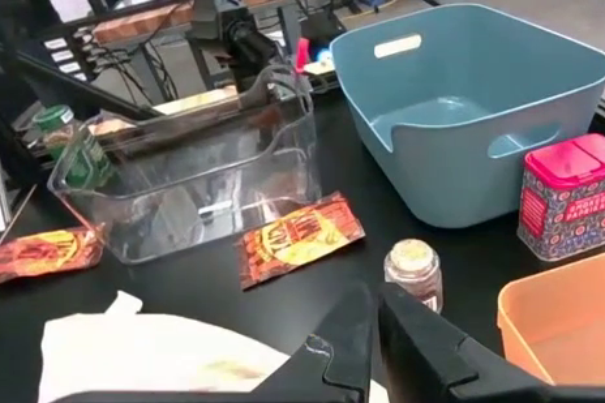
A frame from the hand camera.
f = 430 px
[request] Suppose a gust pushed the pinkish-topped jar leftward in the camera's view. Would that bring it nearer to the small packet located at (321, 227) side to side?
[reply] yes
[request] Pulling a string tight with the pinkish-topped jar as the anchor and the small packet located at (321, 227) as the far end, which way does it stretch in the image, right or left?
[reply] left
